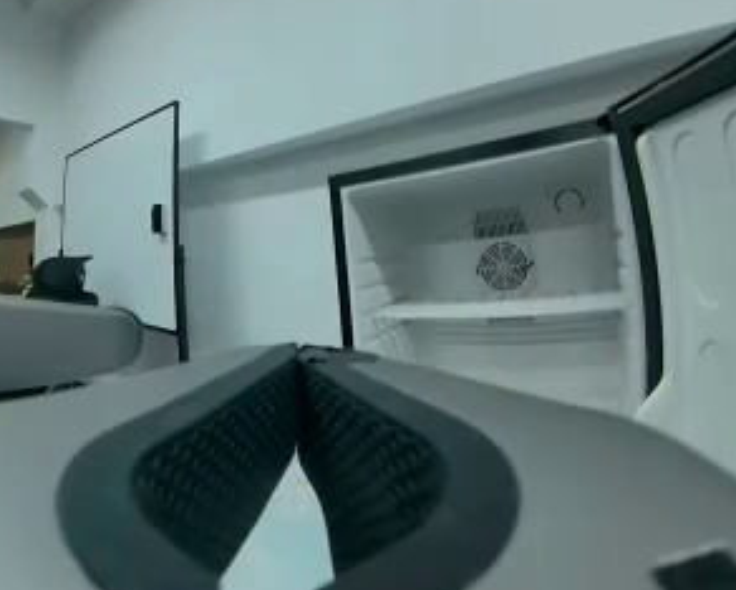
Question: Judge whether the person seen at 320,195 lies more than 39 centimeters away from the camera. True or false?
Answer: There isn't a person in this view.

Question: Find the fridge. Give the pixel, then the depth in cm.
Answer: 497,278, 66 centimeters

